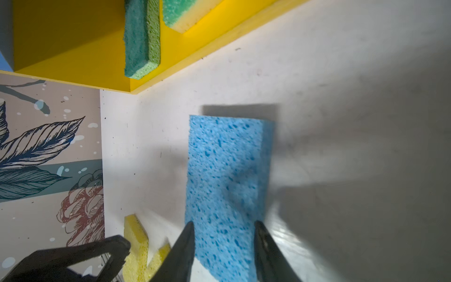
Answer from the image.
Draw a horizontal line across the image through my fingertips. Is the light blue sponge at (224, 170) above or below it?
above
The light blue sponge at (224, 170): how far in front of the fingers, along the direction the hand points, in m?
approx. 0.031 m
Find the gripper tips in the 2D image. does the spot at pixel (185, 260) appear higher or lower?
lower
